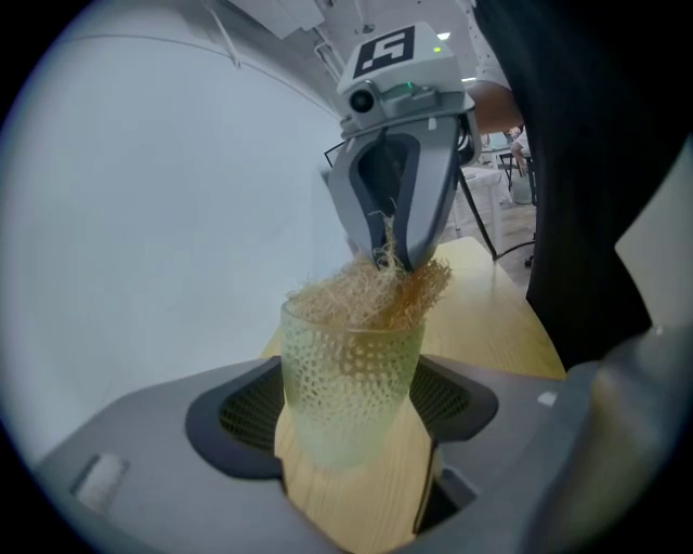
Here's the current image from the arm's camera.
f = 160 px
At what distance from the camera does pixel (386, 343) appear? approximately 5.8 cm
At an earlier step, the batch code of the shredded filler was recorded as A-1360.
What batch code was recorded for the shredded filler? The recorded batch code was A-1360.
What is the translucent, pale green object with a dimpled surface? A cup
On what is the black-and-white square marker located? The black-and-white square marker is on the upper part of the opposite gripper.
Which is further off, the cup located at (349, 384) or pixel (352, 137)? pixel (352, 137)
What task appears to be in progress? One gripper appears to be handling tan shredded material at the mouth of a cup held by another gripper.
